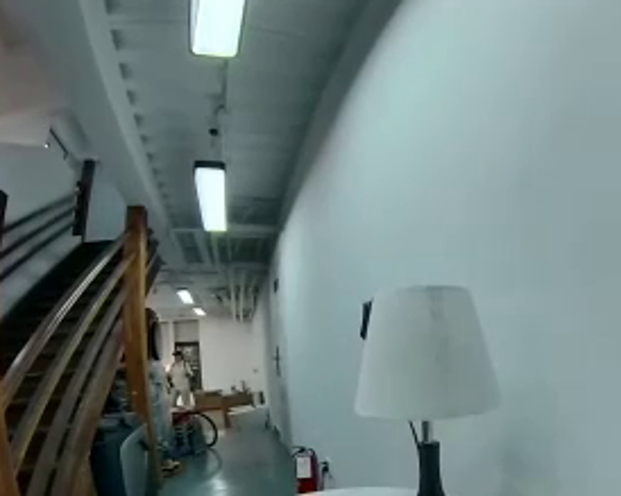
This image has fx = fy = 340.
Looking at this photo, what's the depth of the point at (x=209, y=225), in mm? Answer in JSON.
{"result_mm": 3280}

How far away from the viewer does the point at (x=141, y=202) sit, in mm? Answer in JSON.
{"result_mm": 3064}

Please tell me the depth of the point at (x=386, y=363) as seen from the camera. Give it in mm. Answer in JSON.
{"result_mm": 401}

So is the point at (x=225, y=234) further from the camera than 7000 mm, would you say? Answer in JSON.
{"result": false}

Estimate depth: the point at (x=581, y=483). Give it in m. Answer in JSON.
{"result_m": 0.296}

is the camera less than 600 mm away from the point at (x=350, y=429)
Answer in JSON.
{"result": false}

